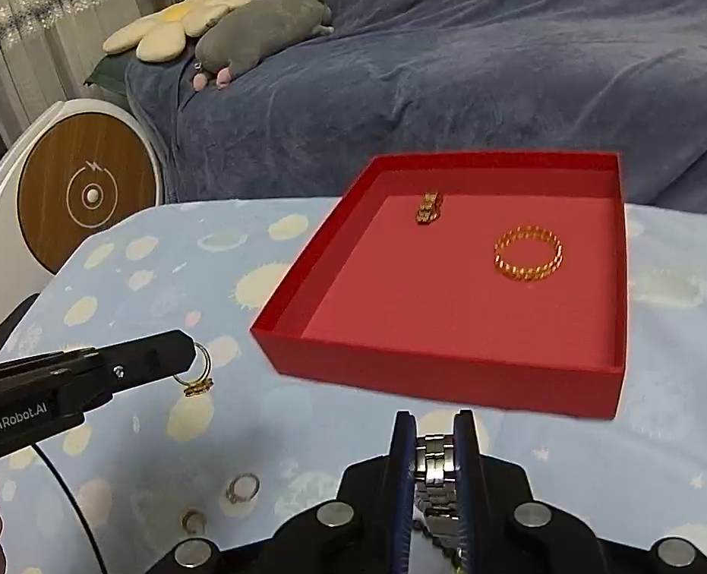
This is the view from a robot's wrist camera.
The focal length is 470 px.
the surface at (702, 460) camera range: 19.2 centimetres
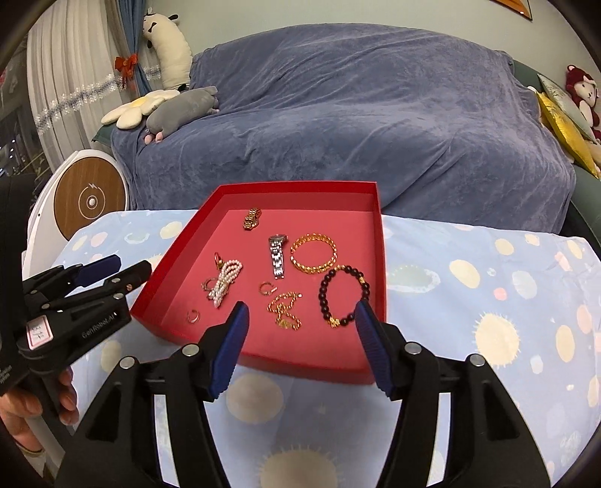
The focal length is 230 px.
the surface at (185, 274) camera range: 27.4 centimetres
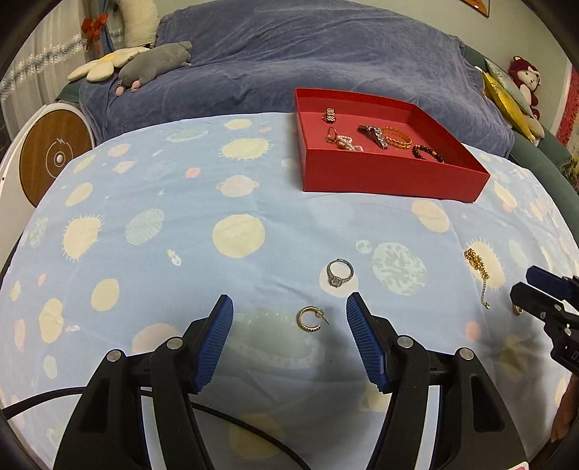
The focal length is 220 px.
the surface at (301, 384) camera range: 11.5 centimetres
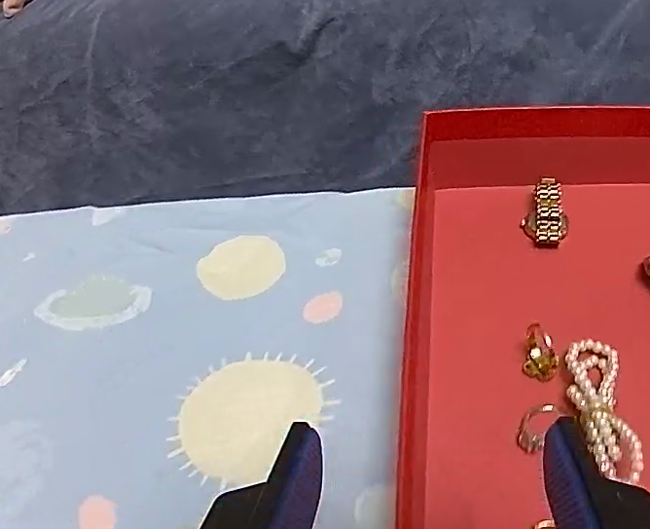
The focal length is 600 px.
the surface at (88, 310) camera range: 30.4 centimetres
